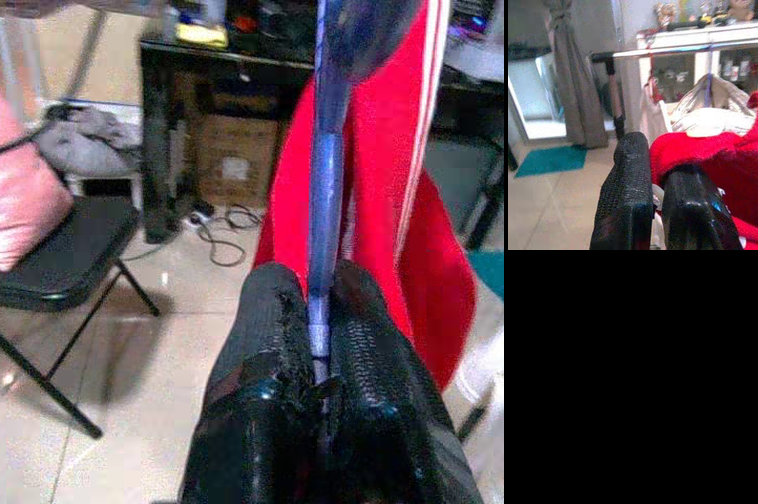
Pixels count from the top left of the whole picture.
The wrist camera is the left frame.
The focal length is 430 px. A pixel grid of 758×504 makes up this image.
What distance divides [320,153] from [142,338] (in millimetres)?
1129

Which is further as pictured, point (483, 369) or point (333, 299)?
point (483, 369)

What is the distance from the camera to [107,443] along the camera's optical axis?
0.906 metres

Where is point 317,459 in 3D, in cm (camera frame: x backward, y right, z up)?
(-6.1, 0.9, -3.0)

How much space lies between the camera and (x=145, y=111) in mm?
1259

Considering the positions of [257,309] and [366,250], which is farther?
[366,250]

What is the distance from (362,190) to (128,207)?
38.17 inches

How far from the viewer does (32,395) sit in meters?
0.998

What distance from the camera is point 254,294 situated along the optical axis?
0.077 m

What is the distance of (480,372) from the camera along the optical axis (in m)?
0.501

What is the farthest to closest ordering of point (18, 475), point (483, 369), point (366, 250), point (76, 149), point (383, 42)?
point (76, 149) > point (18, 475) > point (483, 369) > point (366, 250) > point (383, 42)

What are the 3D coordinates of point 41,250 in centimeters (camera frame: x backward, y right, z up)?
(-88.1, -42.5, 0.4)

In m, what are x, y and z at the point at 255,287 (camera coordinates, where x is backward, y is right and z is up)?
(-0.079, 0.001, -0.006)

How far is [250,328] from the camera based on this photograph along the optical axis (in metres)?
0.068

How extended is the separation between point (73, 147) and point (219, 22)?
0.571m

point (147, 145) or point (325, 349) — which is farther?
point (147, 145)

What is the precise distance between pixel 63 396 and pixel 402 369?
1.006 m

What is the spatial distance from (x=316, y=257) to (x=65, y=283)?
0.821 metres

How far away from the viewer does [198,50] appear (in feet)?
3.910

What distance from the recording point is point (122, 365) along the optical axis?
106.8 cm

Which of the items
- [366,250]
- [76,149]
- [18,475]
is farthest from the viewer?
[76,149]

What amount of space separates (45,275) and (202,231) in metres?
0.779

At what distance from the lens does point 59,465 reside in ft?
2.857
